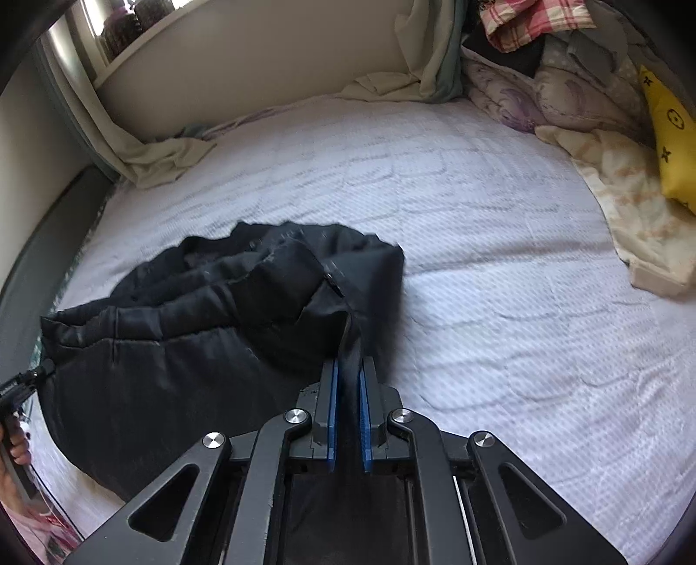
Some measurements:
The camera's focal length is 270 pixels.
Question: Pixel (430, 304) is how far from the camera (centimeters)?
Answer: From where the picture was taken, pixel (430, 304) is about 23 cm away.

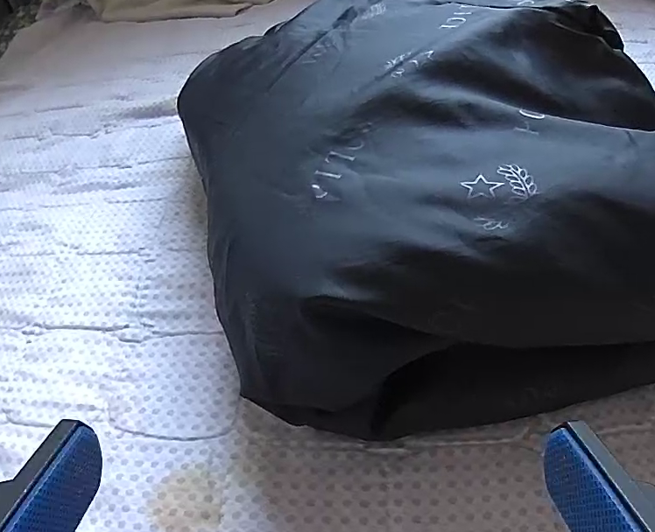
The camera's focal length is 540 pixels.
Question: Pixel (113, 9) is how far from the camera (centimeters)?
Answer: From where the picture was taken, pixel (113, 9) is about 84 cm away.

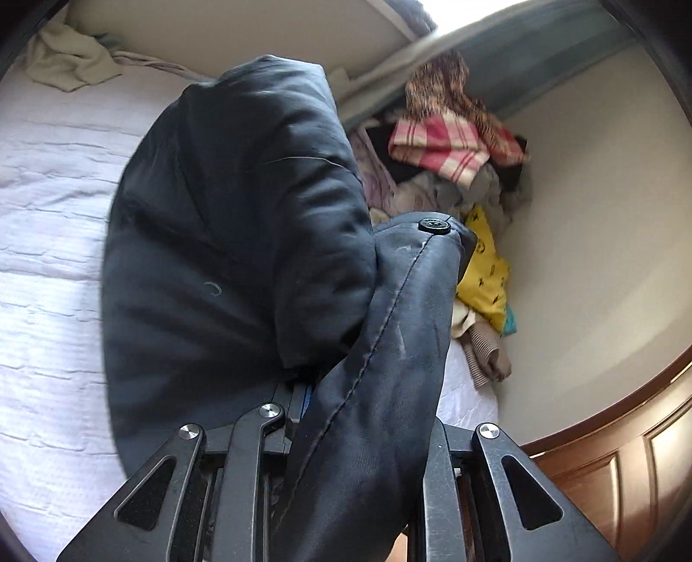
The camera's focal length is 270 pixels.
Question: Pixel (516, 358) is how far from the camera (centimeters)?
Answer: From where the picture was taken, pixel (516, 358) is about 79 cm away.

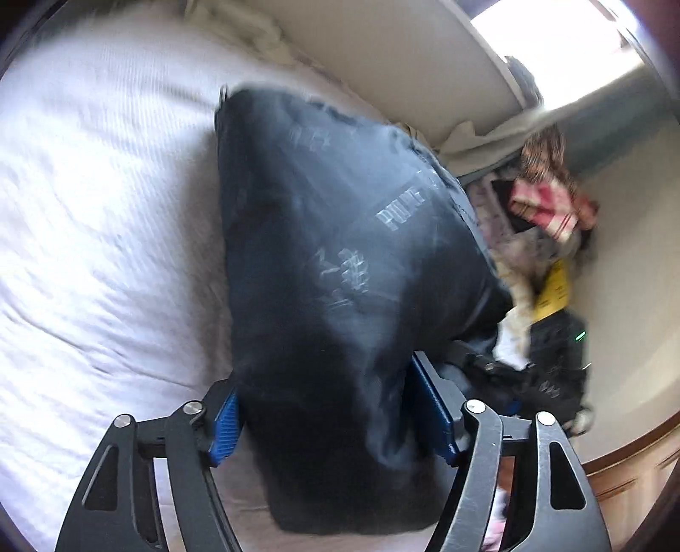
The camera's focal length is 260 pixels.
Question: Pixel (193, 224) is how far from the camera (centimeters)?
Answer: From where the picture was taken, pixel (193, 224) is about 20 cm away.

